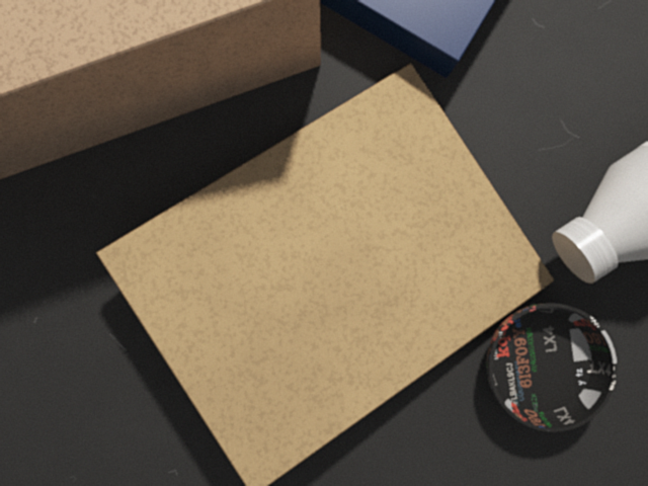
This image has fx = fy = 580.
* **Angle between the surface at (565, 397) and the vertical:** 90°
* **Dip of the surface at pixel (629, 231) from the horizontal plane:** 27°
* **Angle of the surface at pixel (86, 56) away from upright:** 90°
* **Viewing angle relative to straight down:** 1°
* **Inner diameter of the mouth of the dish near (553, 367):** 60 millimeters
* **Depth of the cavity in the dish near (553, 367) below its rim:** 15 millimeters
